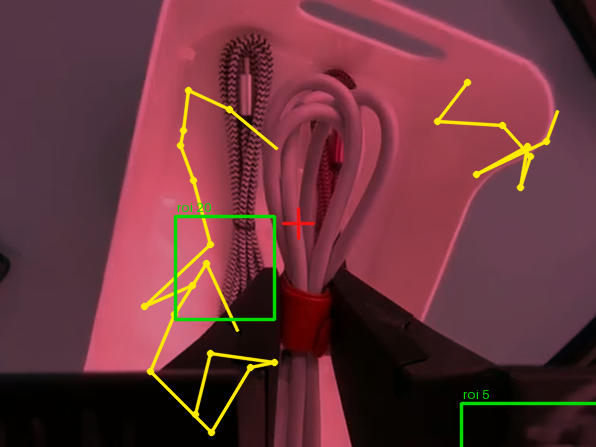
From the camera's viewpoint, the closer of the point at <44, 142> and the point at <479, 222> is the point at <44, 142>.
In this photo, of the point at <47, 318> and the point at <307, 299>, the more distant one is the point at <47, 318>.
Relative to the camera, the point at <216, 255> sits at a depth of 0.21 metres.
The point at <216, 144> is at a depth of 0.19 metres.
